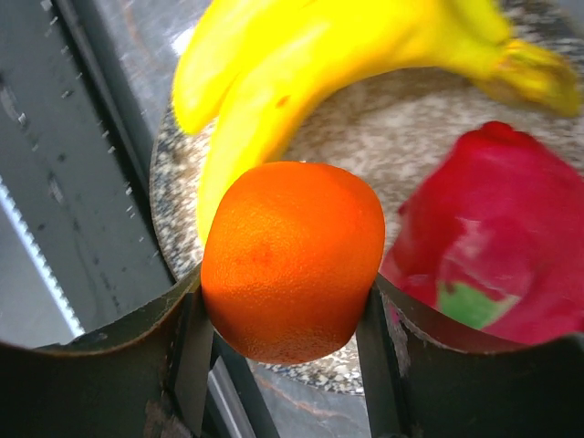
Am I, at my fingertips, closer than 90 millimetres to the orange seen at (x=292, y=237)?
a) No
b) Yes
b)
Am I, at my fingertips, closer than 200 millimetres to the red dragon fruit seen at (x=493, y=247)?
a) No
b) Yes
b)
